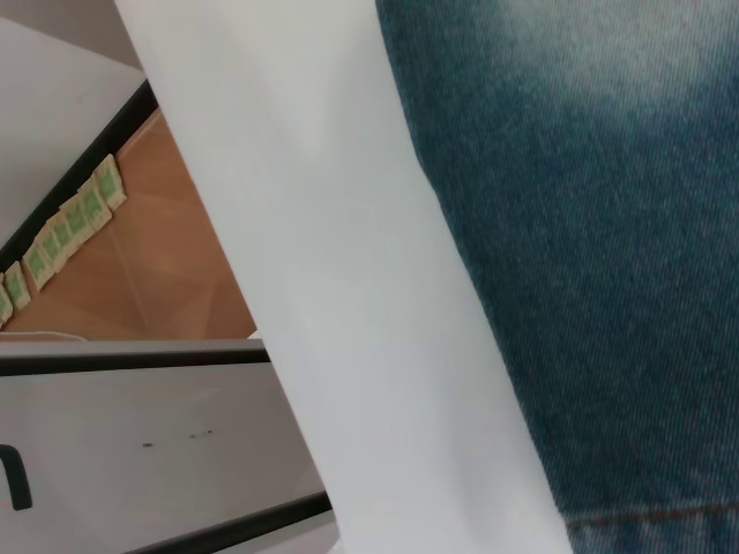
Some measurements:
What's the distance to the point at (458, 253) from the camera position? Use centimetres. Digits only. 22.3
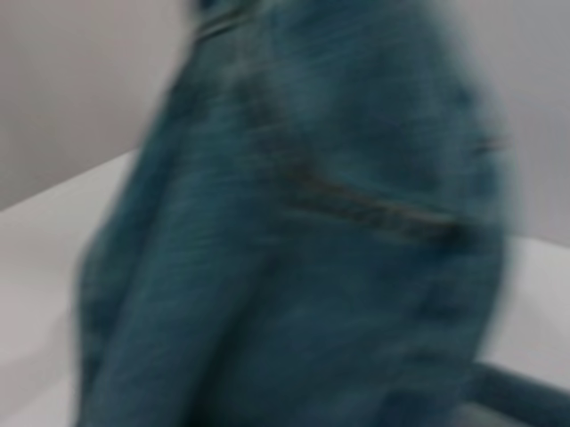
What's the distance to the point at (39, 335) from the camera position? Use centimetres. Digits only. 39.9
